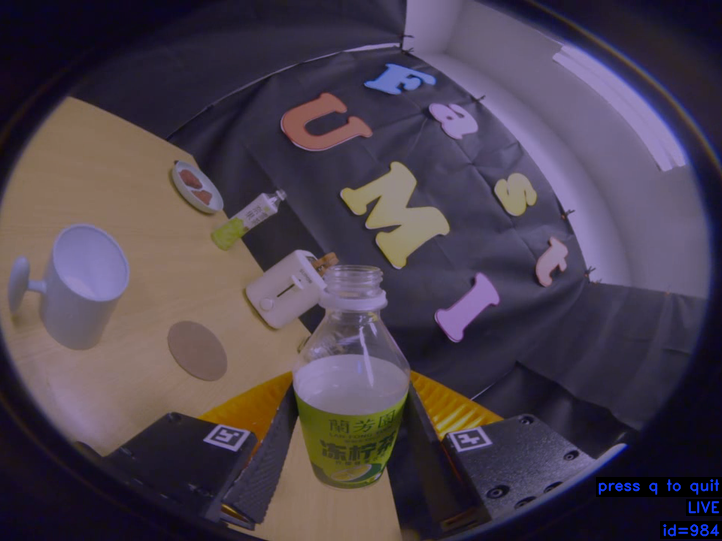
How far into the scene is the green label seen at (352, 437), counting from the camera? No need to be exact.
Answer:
about 4 inches
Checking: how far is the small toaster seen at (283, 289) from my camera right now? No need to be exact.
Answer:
about 19 inches
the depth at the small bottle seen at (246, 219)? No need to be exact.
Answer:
about 21 inches
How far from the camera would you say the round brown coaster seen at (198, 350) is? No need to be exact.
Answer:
about 10 inches
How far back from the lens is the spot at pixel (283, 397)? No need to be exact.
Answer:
about 4 inches
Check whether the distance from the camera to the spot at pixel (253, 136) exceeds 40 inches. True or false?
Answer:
false
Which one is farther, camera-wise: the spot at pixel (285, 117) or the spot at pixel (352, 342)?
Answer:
the spot at pixel (285, 117)
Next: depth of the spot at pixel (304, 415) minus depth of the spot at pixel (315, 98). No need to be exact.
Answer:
about -24 inches
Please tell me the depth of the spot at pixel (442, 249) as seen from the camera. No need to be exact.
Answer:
about 33 inches
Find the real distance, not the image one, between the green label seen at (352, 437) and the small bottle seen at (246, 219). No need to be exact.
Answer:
about 22 inches
